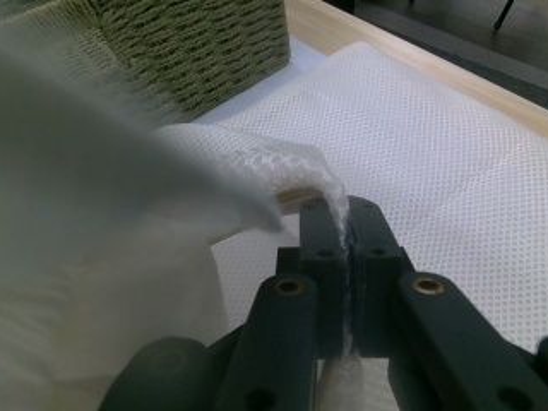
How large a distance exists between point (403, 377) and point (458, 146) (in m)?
0.24

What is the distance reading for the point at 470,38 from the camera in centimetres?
145.2

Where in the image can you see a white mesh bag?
(488, 172)

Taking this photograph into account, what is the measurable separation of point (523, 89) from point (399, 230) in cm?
135.3

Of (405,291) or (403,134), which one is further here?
(403,134)

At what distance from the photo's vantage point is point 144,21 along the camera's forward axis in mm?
266

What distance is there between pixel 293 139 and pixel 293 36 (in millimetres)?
161

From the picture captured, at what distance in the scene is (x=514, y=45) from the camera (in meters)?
1.39

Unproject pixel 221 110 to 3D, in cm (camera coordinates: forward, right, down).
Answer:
(34.2, -4.6, -8.6)

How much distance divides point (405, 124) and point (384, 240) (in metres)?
0.23

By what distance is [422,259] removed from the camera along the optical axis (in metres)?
0.22

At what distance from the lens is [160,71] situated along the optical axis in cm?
29.3

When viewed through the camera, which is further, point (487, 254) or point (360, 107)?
point (360, 107)

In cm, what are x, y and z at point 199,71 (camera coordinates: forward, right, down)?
(31.3, -6.1, -11.1)

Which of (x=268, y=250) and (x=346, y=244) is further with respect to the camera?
(x=268, y=250)

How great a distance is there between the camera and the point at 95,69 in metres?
0.27

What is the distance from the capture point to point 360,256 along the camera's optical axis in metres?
0.08

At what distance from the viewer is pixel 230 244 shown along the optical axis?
0.25m
